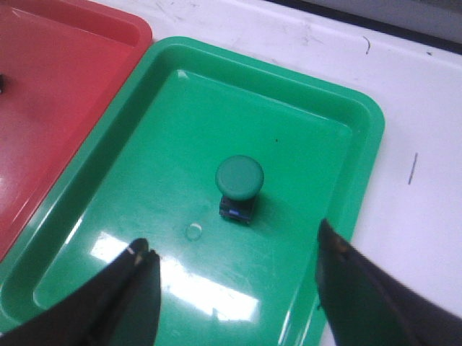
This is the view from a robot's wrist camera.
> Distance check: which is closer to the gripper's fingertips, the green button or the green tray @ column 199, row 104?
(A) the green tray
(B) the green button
(B)
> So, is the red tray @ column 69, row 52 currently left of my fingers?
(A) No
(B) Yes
(B)
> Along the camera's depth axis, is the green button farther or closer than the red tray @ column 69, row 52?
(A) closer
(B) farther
(A)
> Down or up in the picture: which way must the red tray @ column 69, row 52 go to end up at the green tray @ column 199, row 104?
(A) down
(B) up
(A)
